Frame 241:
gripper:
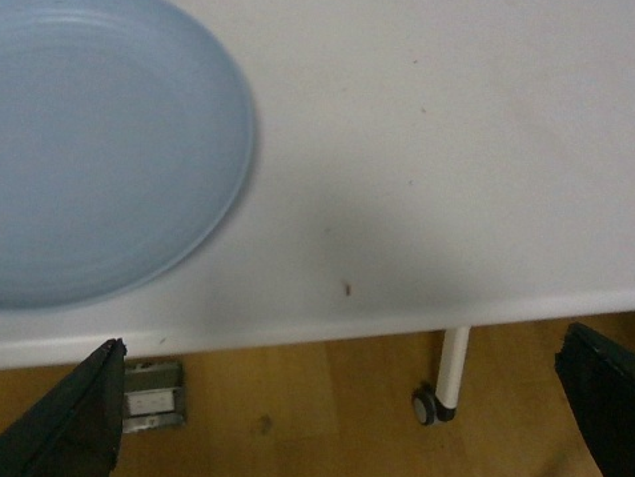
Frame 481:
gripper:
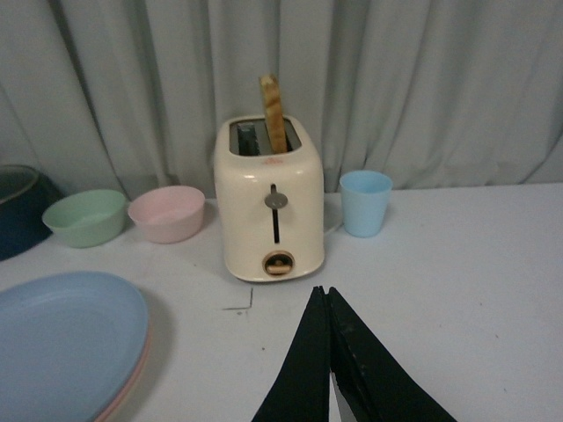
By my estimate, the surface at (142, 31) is 48 centimeters from the camera.
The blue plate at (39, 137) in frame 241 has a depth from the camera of 29 centimeters.
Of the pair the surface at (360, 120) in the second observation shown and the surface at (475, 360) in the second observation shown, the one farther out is the surface at (360, 120) in the second observation shown.
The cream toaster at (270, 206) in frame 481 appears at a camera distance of 36 centimeters.
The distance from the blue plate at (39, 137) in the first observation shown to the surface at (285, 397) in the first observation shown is 80 centimeters.
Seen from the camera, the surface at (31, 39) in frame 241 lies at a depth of 32 centimeters.
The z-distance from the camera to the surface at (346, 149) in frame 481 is 59 centimeters.
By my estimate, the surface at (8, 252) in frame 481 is 52 centimeters from the camera.
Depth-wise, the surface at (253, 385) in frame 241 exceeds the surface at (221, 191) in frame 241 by 71 centimeters.
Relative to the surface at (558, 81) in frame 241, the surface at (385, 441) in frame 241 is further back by 59 centimeters.
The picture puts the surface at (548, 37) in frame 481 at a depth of 50 centimeters.
